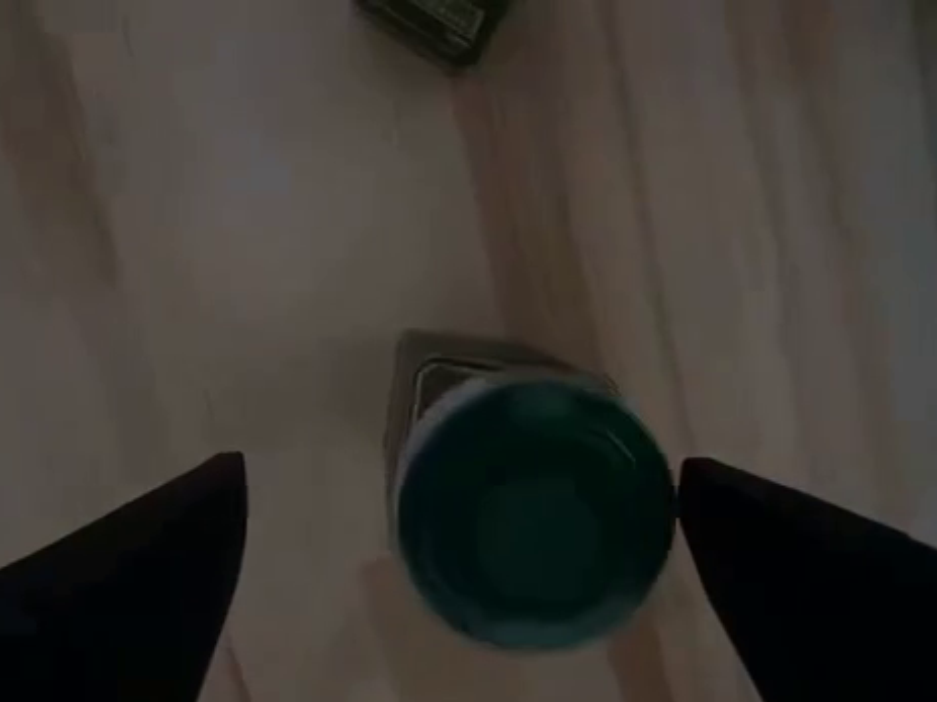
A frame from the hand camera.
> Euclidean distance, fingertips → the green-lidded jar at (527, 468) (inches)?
Close to 0.4 in.
